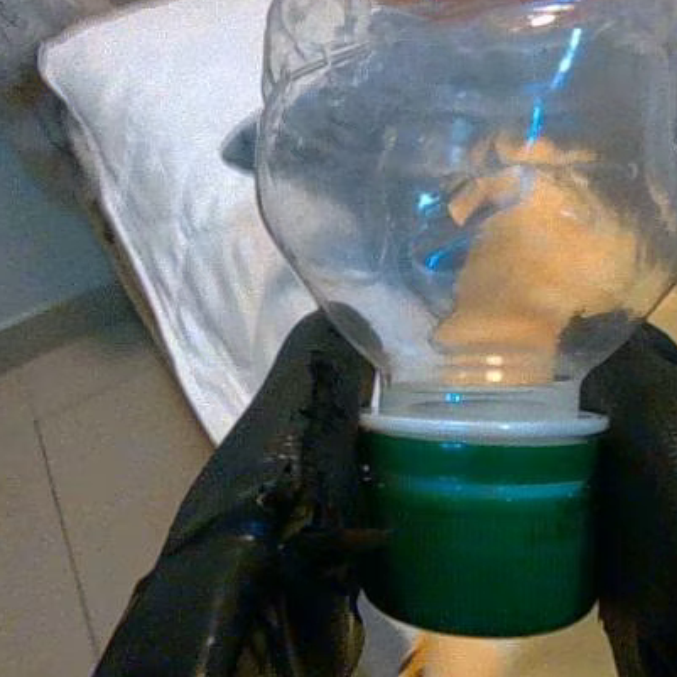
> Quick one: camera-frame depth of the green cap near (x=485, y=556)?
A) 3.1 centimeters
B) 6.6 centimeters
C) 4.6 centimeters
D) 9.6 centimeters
B)
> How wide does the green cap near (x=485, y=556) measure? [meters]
0.021 meters
